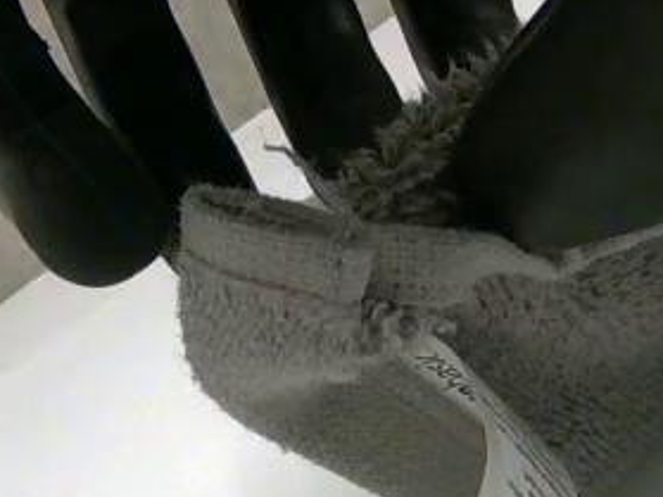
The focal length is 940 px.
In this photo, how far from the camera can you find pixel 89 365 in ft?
1.53

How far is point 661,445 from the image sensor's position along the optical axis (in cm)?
19.9

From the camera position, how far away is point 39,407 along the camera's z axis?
0.46 meters

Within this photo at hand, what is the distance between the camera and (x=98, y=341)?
484 millimetres

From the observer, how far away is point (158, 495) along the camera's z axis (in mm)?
320

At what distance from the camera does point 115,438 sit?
0.38 meters

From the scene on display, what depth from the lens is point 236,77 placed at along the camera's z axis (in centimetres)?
68.1

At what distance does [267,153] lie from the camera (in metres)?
0.58

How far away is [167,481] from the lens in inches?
12.75
